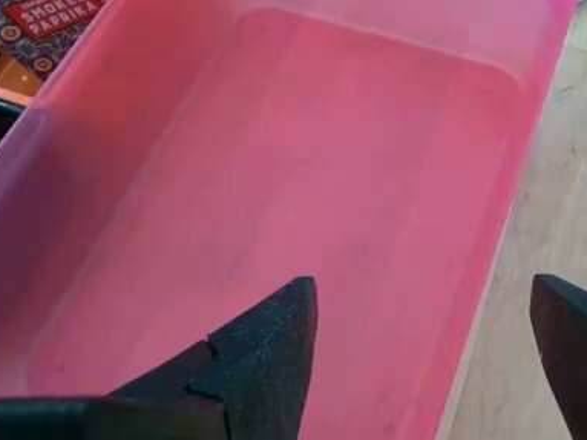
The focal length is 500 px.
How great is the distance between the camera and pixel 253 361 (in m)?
0.070

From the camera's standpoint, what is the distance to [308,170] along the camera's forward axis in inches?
9.76

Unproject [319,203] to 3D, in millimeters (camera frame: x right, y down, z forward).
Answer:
(13, -8, 241)

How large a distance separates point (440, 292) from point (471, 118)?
90 mm

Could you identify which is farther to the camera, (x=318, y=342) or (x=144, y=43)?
(x=144, y=43)

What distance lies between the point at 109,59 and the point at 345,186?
0.119m

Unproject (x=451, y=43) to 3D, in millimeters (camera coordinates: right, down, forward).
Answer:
(84, -94, 251)

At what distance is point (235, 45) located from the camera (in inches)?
11.21

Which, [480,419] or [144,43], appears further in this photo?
[144,43]

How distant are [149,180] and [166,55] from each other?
6.3 cm

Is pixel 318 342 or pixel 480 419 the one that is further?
pixel 318 342

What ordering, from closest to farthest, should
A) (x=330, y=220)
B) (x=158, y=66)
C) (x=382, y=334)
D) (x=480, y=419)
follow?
(x=480, y=419)
(x=382, y=334)
(x=330, y=220)
(x=158, y=66)

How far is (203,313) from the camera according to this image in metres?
0.234

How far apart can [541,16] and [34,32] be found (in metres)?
0.238

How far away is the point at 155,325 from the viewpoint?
0.777 feet

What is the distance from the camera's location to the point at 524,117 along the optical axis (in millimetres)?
227

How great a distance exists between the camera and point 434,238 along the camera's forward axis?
0.726 feet

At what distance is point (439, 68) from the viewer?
0.252 meters

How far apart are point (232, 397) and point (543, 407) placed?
17.2 centimetres

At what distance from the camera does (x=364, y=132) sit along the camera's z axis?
0.249 m

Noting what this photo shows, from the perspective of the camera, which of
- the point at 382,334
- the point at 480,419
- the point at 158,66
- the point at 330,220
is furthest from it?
the point at 158,66

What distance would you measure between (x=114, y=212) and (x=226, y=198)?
0.055 metres

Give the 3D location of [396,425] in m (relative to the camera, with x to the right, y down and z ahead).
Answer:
(0.042, 0.083, 0.198)
